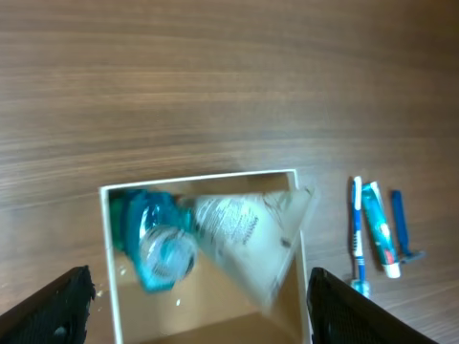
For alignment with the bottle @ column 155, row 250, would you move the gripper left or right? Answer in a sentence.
Relative to the end effector, the bottle @ column 155, row 250 falls on the left.
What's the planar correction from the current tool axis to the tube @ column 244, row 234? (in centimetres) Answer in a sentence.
The in-plane displacement from the gripper axis to the tube @ column 244, row 234 amounts to 3.0 cm to the right and 6.0 cm down.
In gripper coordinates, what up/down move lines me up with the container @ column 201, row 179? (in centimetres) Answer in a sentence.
The TCP, moving up or down in gripper coordinates to center on the container @ column 201, row 179, needs to go 9.7 cm down.
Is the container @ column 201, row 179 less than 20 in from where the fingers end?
yep
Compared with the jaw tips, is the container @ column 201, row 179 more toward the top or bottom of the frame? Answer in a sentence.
The container @ column 201, row 179 is nearer the top of the frame than the jaw tips.
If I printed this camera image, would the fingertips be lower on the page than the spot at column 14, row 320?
Nope.
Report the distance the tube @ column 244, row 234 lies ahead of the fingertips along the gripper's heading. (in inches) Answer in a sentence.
The forward offset of the tube @ column 244, row 234 from the gripper's fingertips along the gripper's axis is 4.0 in.
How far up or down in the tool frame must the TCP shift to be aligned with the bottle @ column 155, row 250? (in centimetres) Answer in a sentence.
The up/down offset of the bottle @ column 155, row 250 from the tool axis, in gripper coordinates, is 5.4 cm down.
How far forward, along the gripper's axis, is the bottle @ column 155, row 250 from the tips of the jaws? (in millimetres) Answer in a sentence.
The gripper's remaining advance to be level with the bottle @ column 155, row 250 is 79 mm.
